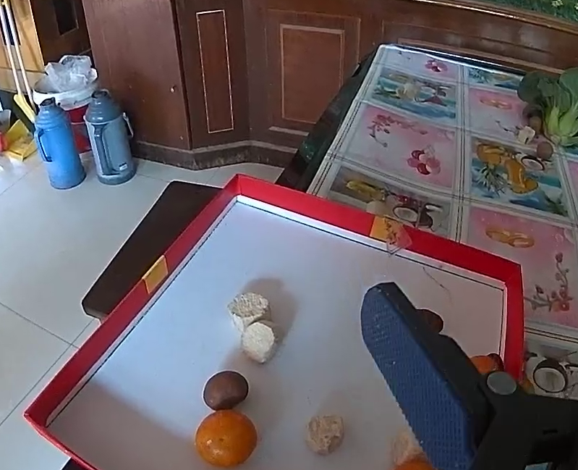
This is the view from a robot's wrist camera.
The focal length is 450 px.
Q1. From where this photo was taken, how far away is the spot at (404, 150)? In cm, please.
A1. about 49.2 cm

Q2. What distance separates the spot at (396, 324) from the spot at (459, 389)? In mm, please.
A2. about 25 mm

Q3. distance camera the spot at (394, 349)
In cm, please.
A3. about 10.2 cm

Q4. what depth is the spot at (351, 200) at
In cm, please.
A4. about 41.6 cm

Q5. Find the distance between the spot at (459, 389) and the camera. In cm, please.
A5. about 8.0 cm

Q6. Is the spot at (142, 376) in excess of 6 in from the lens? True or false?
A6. true

